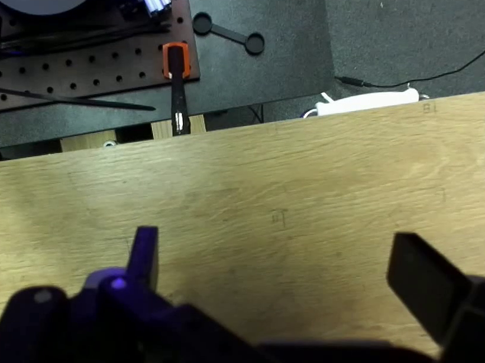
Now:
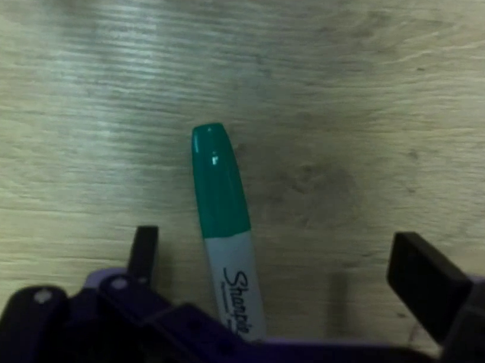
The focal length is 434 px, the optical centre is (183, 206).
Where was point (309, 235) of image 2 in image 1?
hidden
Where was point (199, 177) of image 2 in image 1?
hidden
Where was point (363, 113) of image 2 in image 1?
[196, 255]
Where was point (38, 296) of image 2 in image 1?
on the gripper
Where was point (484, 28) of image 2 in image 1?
[258, 186]
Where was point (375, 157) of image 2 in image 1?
[209, 278]
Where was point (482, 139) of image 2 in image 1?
[271, 252]
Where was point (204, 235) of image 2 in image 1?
hidden
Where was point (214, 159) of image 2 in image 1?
hidden
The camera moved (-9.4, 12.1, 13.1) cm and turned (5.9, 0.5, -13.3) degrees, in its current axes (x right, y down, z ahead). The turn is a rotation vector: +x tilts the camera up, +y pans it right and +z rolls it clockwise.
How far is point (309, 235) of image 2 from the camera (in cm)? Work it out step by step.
In image 1: hidden, so can't triangulate
Depth by eye ~ 21.1 cm
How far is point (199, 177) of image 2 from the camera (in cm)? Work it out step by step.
In image 1: hidden, so can't triangulate
Depth by eye ~ 19.6 cm
